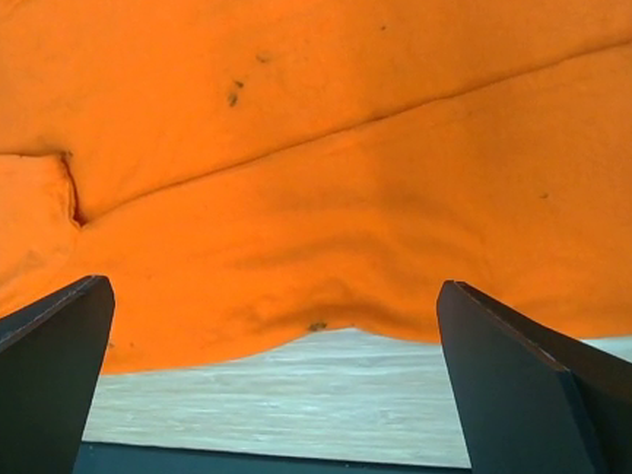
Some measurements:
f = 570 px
which of the spot at pixel <124, 245> and the spot at pixel <511, 220> does the camera see from farther away
Use a full sentence.
=> From the camera's viewpoint, the farther of the spot at pixel <124, 245> and the spot at pixel <511, 220> is the spot at pixel <124, 245>.
Verify: the spot at pixel <288, 200> has smaller depth from the camera than the spot at pixel <577, 113>. Reply YES or NO.
=> NO
Does the gap between the lens and the spot at pixel <50, 394> exceed 20 cm? Reply YES or NO.
=> NO
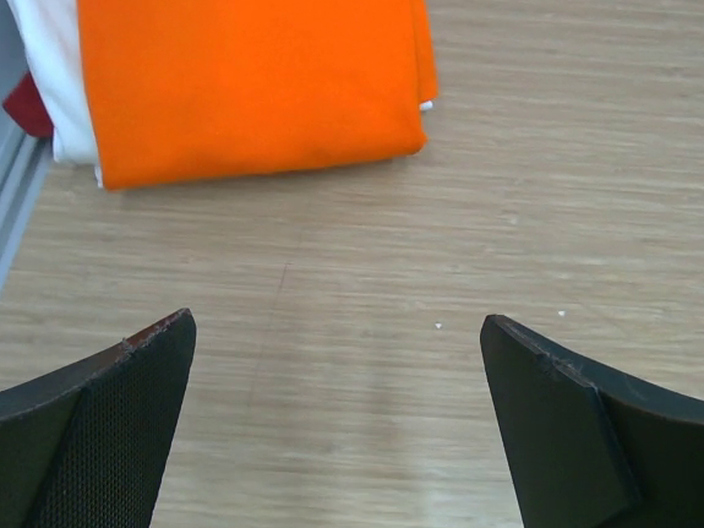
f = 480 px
Verify: the spot at pixel <602, 151> has smaller depth from the camera than the spot at pixel <174, 299>. Reply YES or NO.
=> NO
Does the gap between the lens and the spot at pixel <143, 265> exceed 10 cm? Reply YES or NO.
=> YES
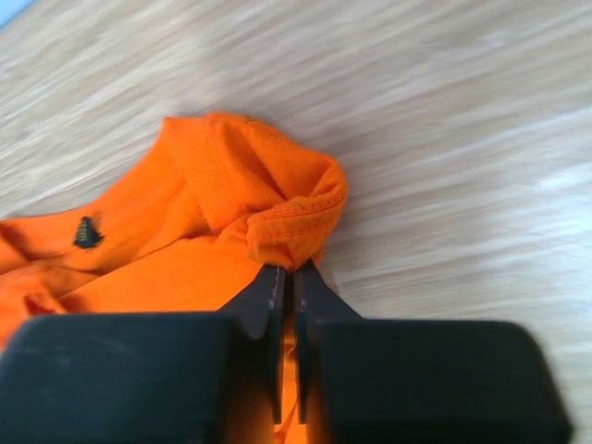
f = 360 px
Verify: the spot at pixel <564, 112> has smaller depth from the camera than the spot at pixel <79, 293>. Reply YES or NO.
=> YES
Does the gap between the lens and the spot at pixel <543, 275> exceed 7.1 cm? Reply YES or NO.
=> YES
